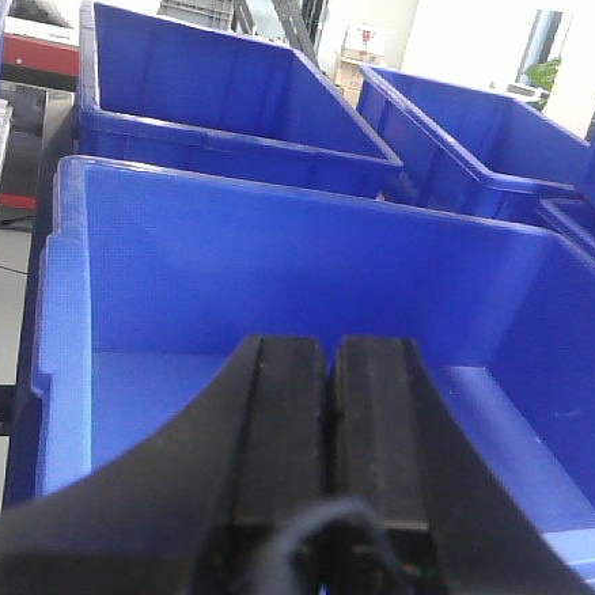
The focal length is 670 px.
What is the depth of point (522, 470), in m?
0.582
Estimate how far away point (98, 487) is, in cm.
7.1
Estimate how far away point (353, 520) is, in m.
0.076
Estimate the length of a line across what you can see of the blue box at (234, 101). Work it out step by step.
Actual span ~ 33.2 cm
Opposite edges: (81, 77), (365, 123)
Span in pixels = sqrt((365 - 81)**2 + (123 - 77)**2) = 288 px
